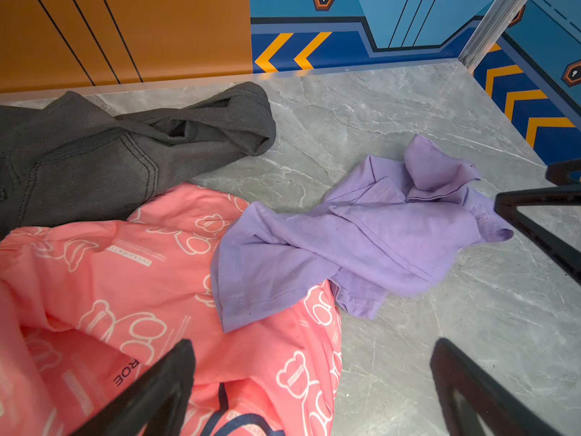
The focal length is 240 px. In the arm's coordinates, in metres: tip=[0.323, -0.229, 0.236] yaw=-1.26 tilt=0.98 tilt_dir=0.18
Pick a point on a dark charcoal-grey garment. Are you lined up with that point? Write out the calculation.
Dark charcoal-grey garment: pixel (68, 164)
Going straight down, the gripper lands at: (287, 356)
Offset right in the image ≈ -0.249 m
Offset up in the image ≈ 0.180 m
Image right, in the arm's axes = (cos(yaw), sin(yaw)) = (cos(-1.26), sin(-1.26)) = (0.306, -0.952)
Image up, in the arm's axes = (-sin(yaw), cos(yaw)) = (0.952, 0.306)
Move = offset right · image right + offset up · image up = -0.249 · (0.306, -0.952) + 0.180 · (0.952, 0.306) = (0.095, 0.292) m
Target = tip + move = (0.323, -0.229) + (0.095, 0.292) = (0.418, 0.063) m
Distance to move = √(0.095² + 0.292²) = 0.307 m
Lined up (within 0.02 m)? 0.307 ≥ 0.02, so no
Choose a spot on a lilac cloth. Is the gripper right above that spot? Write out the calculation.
Lilac cloth: pixel (380, 239)
Going straight down, the gripper lands at: (287, 356)
Offset right in the image ≈ 0.119 m
Offset up in the image ≈ 0.121 m
Image right, in the arm's axes = (cos(yaw), sin(yaw)) = (cos(-1.26), sin(-1.26)) = (0.306, -0.952)
Image up, in the arm's axes = (-sin(yaw), cos(yaw)) = (0.952, 0.306)
Move = offset right · image right + offset up · image up = 0.119 · (0.306, -0.952) + 0.121 · (0.952, 0.306) = (0.152, -0.076) m
Target = tip + move = (0.323, -0.229) + (0.152, -0.076) = (0.475, -0.305) m
Distance to move = √(0.152² + (-0.076)²) = 0.170 m
Lined up (within 0.02 m)? 0.170 ≥ 0.02, so no
